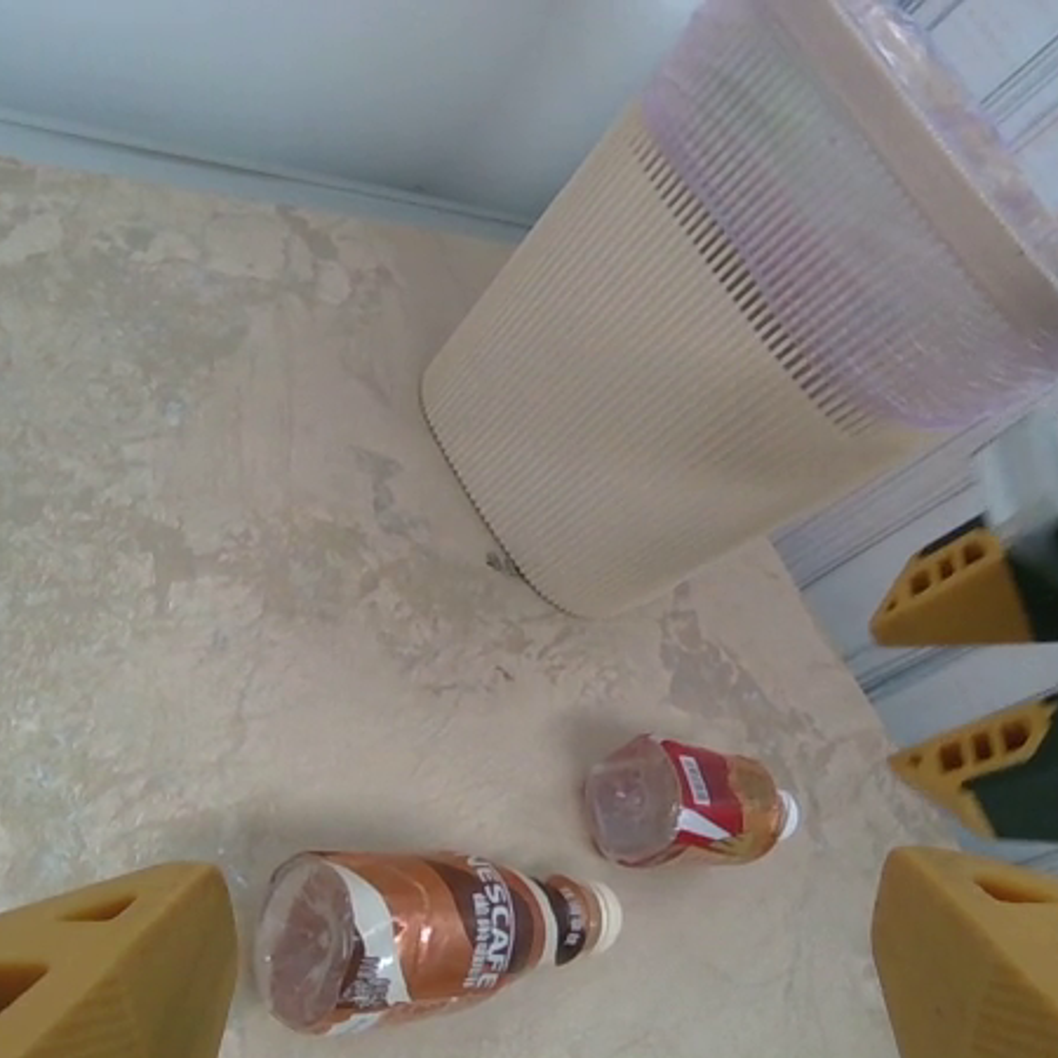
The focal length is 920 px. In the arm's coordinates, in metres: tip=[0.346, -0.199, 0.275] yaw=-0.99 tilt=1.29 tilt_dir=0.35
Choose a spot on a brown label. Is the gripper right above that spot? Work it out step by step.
Brown label: pixel (419, 936)
Going straight down, the gripper lands: below the image
Error right in the image ≈ 0.103 m
Error up in the image ≈ 0.076 m
Image right, in the arm's axes = (cos(yaw), sin(yaw)) = (cos(-0.99), sin(-0.99)) = (0.549, -0.836)
Image up, in the arm's axes = (-sin(yaw), cos(yaw)) = (0.836, 0.549)
Move = error right · image right + error up · image up = 0.103 · (0.549, -0.836) + 0.076 · (0.836, 0.549) = (0.120, -0.044) m
Goal = tip + move = (0.346, -0.199) + (0.120, -0.044) = (0.466, -0.243) m
Distance to move = √(0.120² + (-0.044)²) = 0.128 m
Lined up (within 0.02 m)? 0.128 ≥ 0.02, so no
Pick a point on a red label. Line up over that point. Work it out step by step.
Red label: pixel (690, 800)
Going straight down, the gripper lands: below the image
Error right in the image ≈ 0.243 m
Error up in the image ≈ 0.173 m
Image right, in the arm's axes = (cos(yaw), sin(yaw)) = (cos(-0.99), sin(-0.99)) = (0.549, -0.836)
Image up, in the arm's axes = (-sin(yaw), cos(yaw)) = (0.836, 0.549)
Move = error right · image right + error up · image up = 0.243 · (0.549, -0.836) + 0.173 · (0.836, 0.549) = (0.278, -0.108) m
Goal = tip + move = (0.346, -0.199) + (0.278, -0.108) = (0.624, -0.307) m
Distance to move = √(0.278² + (-0.108)²) = 0.298 m
Already lined up (within 0.02 m)? 0.298 ≥ 0.02, so no
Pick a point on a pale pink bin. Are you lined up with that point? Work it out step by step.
Pale pink bin: pixel (737, 400)
Going straight down, the gripper lands: below the image
Error right in the image ≈ 0.173 m
Error up in the image ≈ 0.302 m
Image right, in the arm's axes = (cos(yaw), sin(yaw)) = (cos(-0.99), sin(-0.99)) = (0.549, -0.836)
Image up, in the arm's axes = (-sin(yaw), cos(yaw)) = (0.836, 0.549)
Move = error right · image right + error up · image up = 0.173 · (0.549, -0.836) + 0.302 · (0.836, 0.549) = (0.347, 0.021) m
Goal = tip + move = (0.346, -0.199) + (0.347, 0.021) = (0.693, -0.178) m
Distance to move = √(0.347² + 0.021²) = 0.348 m
Lined up (within 0.02 m)? 0.348 ≥ 0.02, so no
